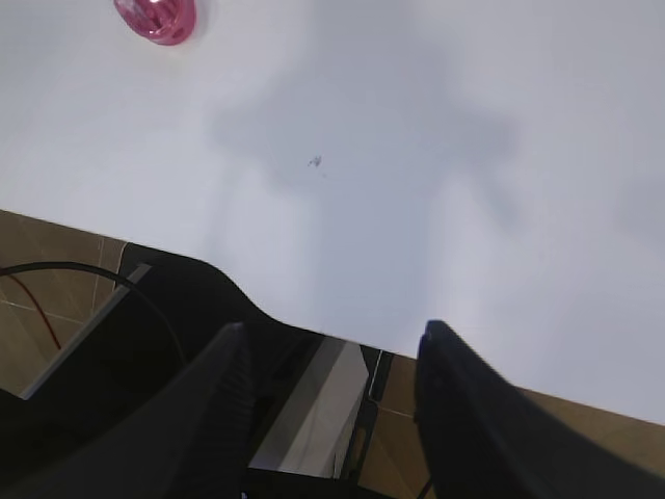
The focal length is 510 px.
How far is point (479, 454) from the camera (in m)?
0.078
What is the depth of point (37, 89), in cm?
31.4
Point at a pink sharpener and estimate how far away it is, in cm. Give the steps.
Location: (157, 18)
Edge pixels: (126, 22), (195, 22)
Apparent size = 195 - 126 = 69 px
Actual size ≈ 3.7 cm
Distance from the camera = focal length * actual size / apparent size = 510 * 3.7 / 69 = 27.3 cm
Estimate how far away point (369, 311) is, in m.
0.294
